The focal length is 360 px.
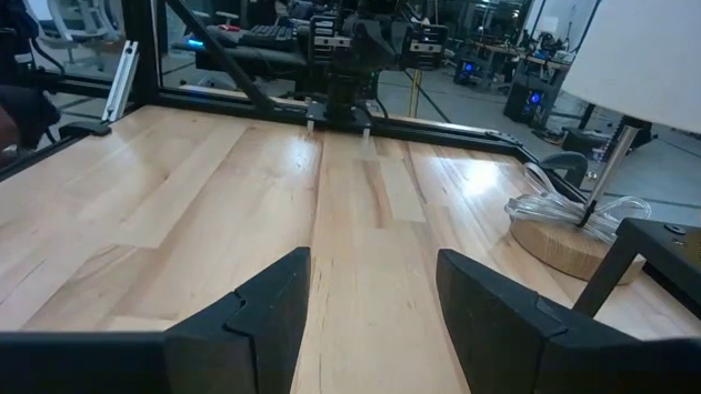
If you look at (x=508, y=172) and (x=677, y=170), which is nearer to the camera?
(x=508, y=172)

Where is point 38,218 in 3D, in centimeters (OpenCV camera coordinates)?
(-29.4, 2.0, 33.2)

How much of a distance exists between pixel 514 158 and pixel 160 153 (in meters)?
0.64

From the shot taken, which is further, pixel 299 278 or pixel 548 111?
pixel 548 111

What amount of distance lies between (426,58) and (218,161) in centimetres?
31.7

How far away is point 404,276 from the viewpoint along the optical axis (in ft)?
1.12

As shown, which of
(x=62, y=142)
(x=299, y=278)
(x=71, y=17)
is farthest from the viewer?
(x=71, y=17)

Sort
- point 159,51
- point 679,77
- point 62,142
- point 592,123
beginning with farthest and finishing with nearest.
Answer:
point 592,123, point 159,51, point 62,142, point 679,77

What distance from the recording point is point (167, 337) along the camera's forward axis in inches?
1.34

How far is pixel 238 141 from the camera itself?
57.2 cm

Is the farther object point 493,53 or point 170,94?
point 493,53

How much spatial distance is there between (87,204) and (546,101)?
5066mm

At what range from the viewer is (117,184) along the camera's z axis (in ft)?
1.32

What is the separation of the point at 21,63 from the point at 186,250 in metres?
0.61

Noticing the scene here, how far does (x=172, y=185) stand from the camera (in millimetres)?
421

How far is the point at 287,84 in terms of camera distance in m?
1.01

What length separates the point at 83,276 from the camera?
278 millimetres

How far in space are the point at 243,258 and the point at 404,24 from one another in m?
0.35

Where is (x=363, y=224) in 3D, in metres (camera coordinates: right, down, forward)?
(0.015, 0.032, 0.413)

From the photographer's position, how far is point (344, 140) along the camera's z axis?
65.9 centimetres

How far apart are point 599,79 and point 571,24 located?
536.4cm

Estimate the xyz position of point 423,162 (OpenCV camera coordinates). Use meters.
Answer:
(0.126, -0.059, 0.619)

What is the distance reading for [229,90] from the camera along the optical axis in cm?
77.3
